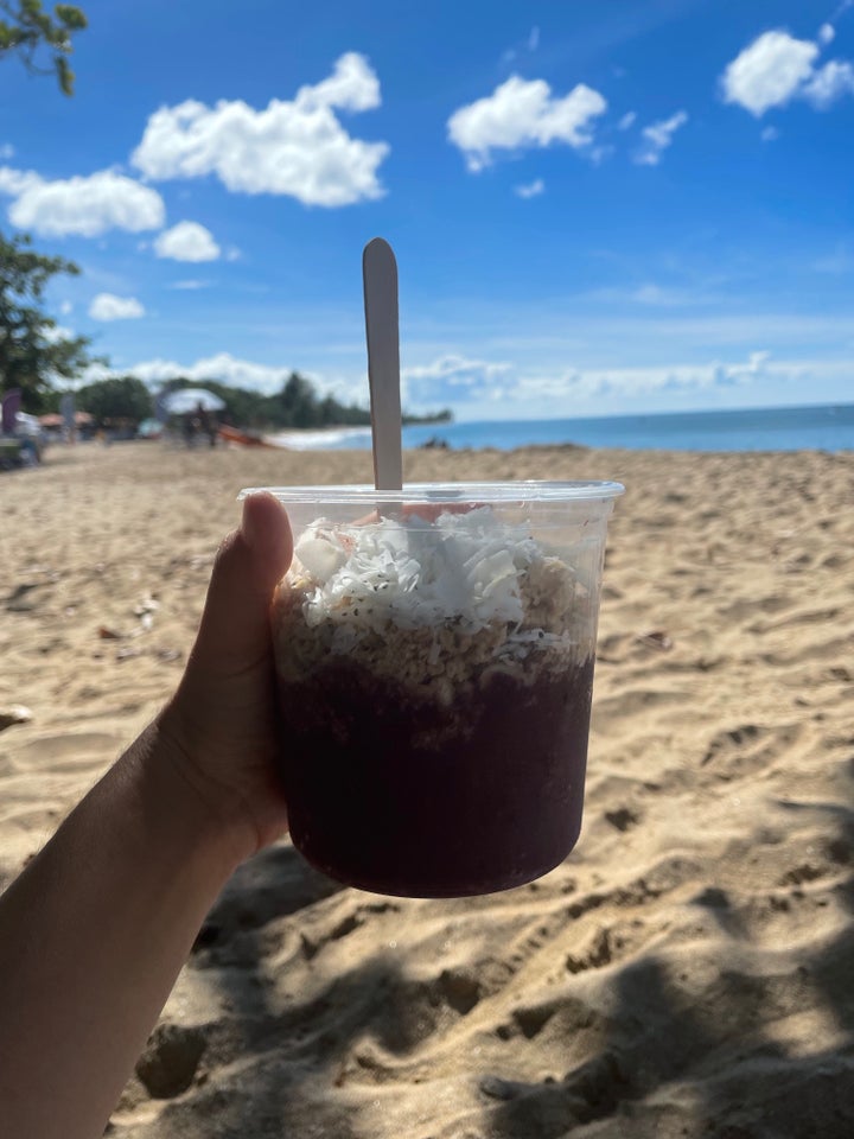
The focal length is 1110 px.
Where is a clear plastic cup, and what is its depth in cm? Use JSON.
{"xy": [438, 678], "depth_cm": 31.1}
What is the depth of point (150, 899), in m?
0.348
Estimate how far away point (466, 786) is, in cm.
32.1
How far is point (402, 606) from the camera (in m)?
0.303
